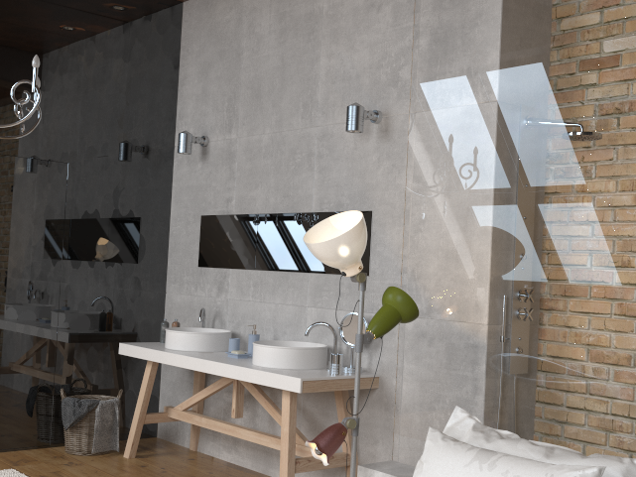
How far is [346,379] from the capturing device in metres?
4.79

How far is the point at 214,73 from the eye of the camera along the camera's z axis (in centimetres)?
648

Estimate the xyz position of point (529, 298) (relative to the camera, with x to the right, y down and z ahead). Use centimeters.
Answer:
(83, 24, 341)

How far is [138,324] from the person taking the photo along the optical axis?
668 centimetres

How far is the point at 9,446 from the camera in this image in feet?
19.9

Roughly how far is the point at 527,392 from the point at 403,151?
190cm

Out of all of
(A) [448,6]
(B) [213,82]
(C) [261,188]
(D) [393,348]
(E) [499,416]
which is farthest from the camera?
(B) [213,82]

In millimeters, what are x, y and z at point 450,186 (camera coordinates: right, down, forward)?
(574, -223, 3772)

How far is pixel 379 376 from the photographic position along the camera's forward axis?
4.94 m

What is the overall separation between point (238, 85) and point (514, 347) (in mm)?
3431

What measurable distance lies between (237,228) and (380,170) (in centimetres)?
144

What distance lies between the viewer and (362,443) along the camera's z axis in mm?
5015

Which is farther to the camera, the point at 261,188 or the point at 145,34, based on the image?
the point at 145,34

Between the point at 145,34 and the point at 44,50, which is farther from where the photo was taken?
the point at 145,34

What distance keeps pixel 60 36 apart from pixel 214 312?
223 centimetres

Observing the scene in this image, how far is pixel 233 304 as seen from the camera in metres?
6.10

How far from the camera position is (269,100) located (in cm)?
594

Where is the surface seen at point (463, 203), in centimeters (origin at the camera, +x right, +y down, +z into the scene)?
(62, -15, 371)

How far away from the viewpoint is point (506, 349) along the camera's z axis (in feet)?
11.4

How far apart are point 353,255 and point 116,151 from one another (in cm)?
355

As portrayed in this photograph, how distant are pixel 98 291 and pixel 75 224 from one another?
1.68 ft

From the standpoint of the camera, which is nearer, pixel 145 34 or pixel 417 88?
pixel 417 88

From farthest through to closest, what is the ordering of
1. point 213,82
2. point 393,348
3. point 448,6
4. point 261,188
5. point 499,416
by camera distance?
point 213,82
point 261,188
point 393,348
point 448,6
point 499,416
